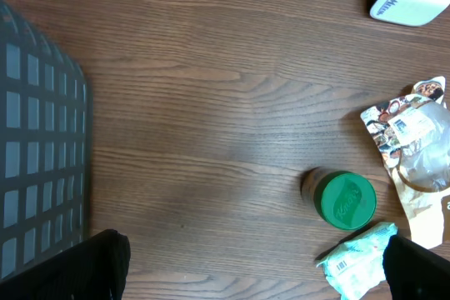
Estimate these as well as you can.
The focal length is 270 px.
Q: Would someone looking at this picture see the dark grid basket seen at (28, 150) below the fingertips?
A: no
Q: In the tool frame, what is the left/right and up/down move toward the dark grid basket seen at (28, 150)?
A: left by 17.8 cm and down by 2.0 cm
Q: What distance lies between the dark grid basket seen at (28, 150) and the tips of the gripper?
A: 21.4 cm
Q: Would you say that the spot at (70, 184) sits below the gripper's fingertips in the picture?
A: no
